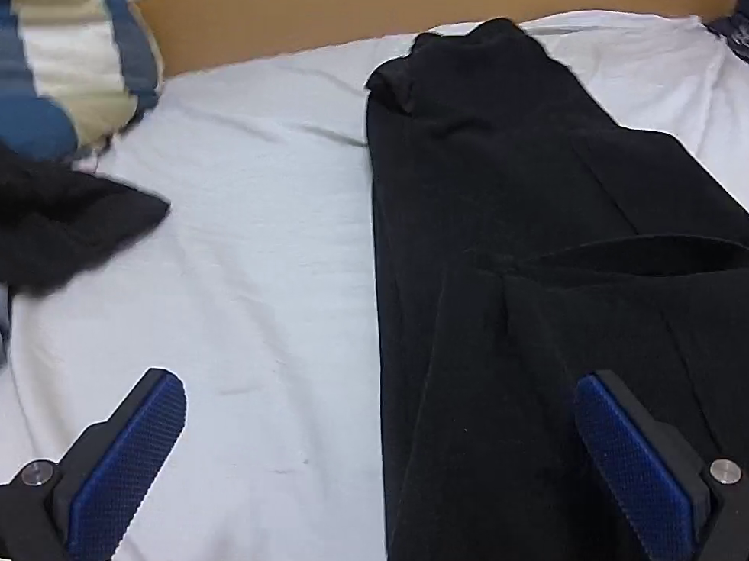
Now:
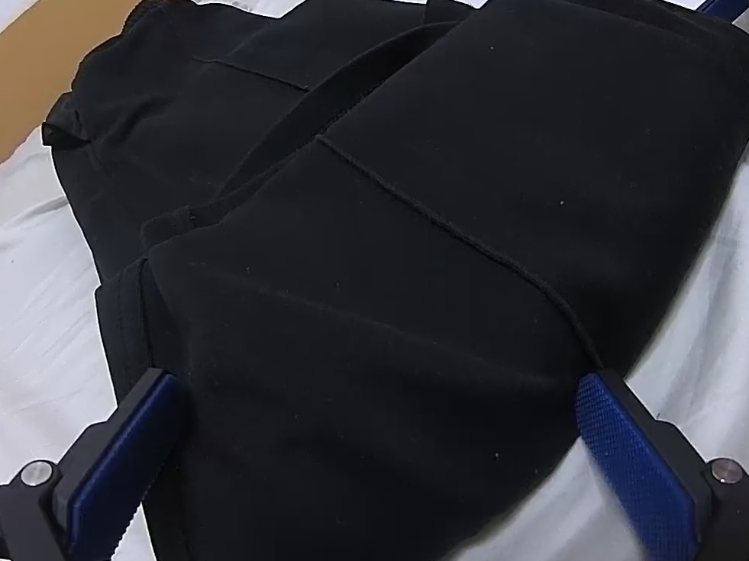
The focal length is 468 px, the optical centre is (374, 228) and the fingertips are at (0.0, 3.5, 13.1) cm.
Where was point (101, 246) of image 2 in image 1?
[393, 220]
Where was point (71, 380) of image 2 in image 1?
[307, 306]
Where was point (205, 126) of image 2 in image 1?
[529, 185]
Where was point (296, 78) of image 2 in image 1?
[627, 208]
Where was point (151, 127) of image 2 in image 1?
[472, 144]
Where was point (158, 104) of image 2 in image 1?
[484, 127]
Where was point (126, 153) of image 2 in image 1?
[439, 149]
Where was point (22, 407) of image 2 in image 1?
[239, 295]
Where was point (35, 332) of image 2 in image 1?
[281, 239]
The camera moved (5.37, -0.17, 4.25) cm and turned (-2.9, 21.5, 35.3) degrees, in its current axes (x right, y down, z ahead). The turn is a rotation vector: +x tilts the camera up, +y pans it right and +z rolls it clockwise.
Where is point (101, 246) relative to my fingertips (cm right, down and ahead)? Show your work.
In image 1: (393, 220)
Lens distortion: too large to triangulate
Depth ≈ 21.5 cm
Right of the camera ≈ -14.3 cm
Down from the camera ≈ 1.0 cm
From the fingertips = (right, down, depth) - fingertips = (-14.3, 1.0, 21.5) - (0.0, 3.5, 13.1) = (-14.3, -2.5, 8.4) cm
If I closed now, would that point be between the fingertips? no
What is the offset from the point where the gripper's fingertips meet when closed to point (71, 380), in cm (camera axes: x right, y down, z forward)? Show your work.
In image 1: (307, 306)
Lens distortion: too large to triangulate
Depth ≈ 18.1 cm
Right of the camera ≈ -14.6 cm
Down from the camera ≈ 7.3 cm
From the fingertips = (right, down, depth) - fingertips = (-14.6, 7.3, 18.1) - (0.0, 3.5, 13.1) = (-14.6, 3.8, 5.0) cm
If I closed now, would that point be between the fingertips? no
